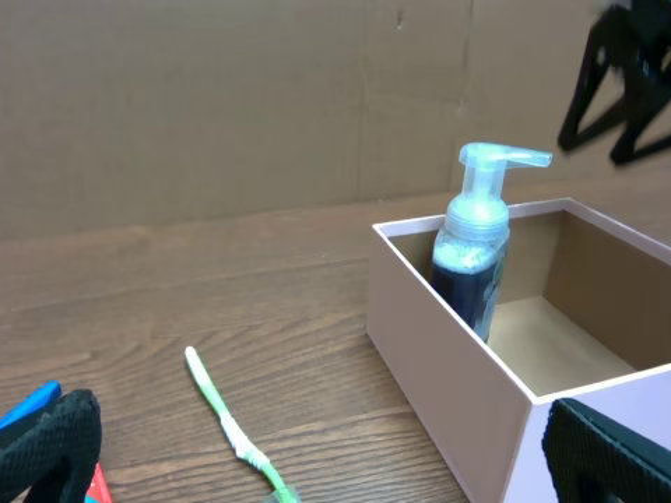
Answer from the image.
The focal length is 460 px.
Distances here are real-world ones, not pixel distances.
The Euclidean distance from the spot at pixel x=659, y=277 to the spot at pixel x=162, y=252 measures 47.4 centimeters.
From where the picture was taken, the spot at pixel x=207, y=456 is about 28.4 centimeters away.
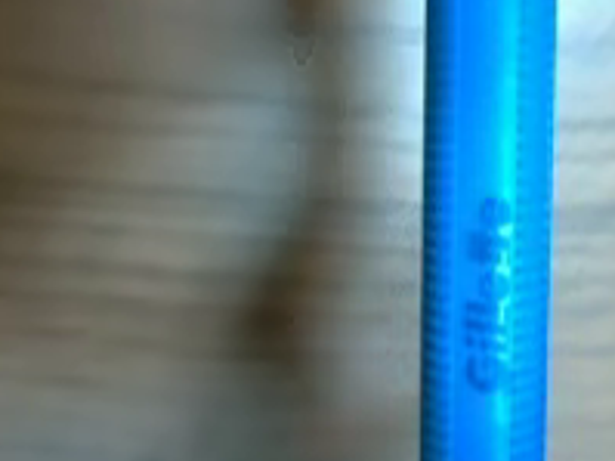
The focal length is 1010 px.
The Euclidean distance from the spot at pixel x=440, y=193 to the spot at pixel x=279, y=431 measures 6.2 centimeters.
From where the picture was taken, the spot at pixel x=508, y=140 is about 7.1 centimeters away.
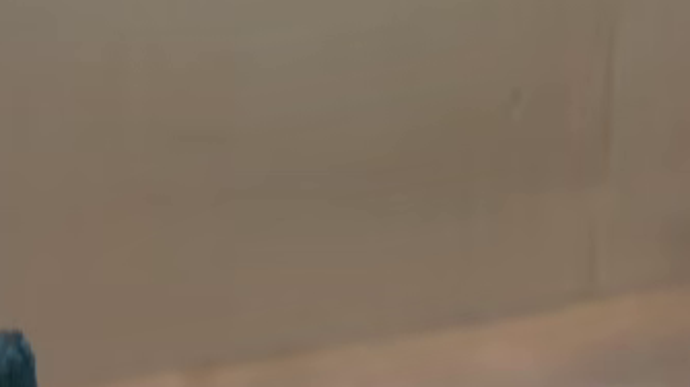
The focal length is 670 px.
The Euclidean distance from the spot at pixel x=458, y=192 to the spot at pixel x=157, y=350 measures 32.3 centimeters.
From where the picture was taken, the spot at pixel x=147, y=215 is about 59.5 centimeters away.
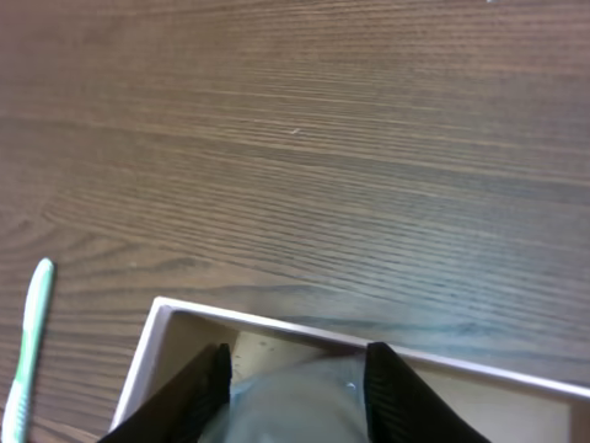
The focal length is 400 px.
The Euclidean distance from the spot at pixel x=326, y=225 to the spot at pixel x=334, y=53 measures 14.4 centimeters.
From where the picture was taken, the spot at pixel x=278, y=100 is about 30.4 centimeters away.
